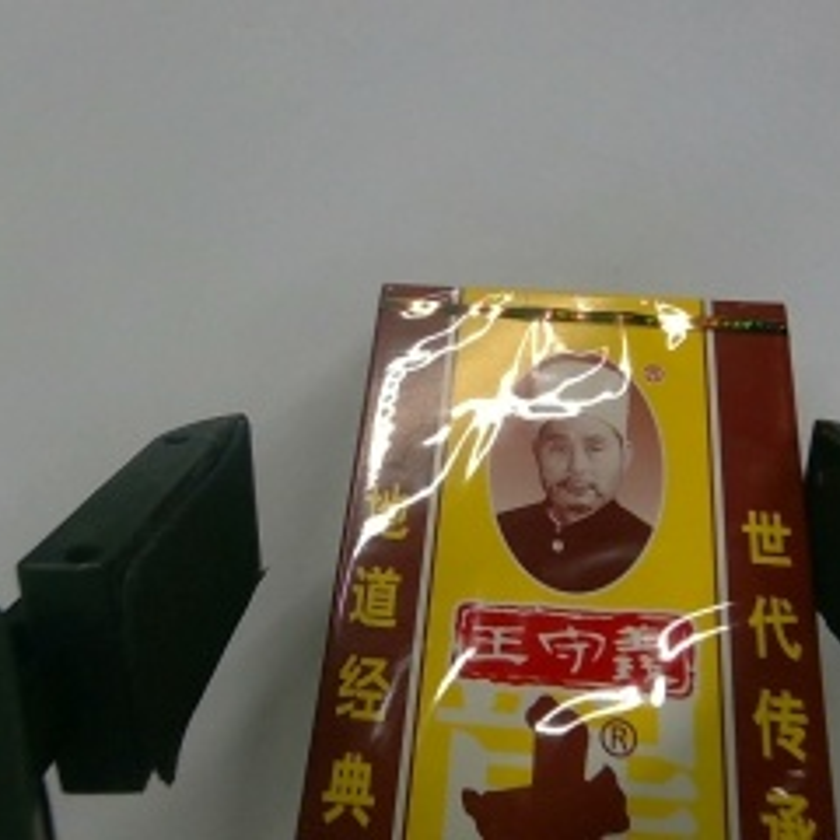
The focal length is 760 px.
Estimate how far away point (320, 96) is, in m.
0.162
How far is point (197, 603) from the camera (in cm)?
7.7
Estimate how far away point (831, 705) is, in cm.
10.8
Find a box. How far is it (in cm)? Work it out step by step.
Location: (572, 694)
Edge pixels: (341, 563), (806, 563)
Apparent span = 806 - 341 = 465 px
Physical span ≈ 5.6 cm
Depth = focal length * physical span / apparent span = 760 * 5.6 / 465 = 9.2 cm
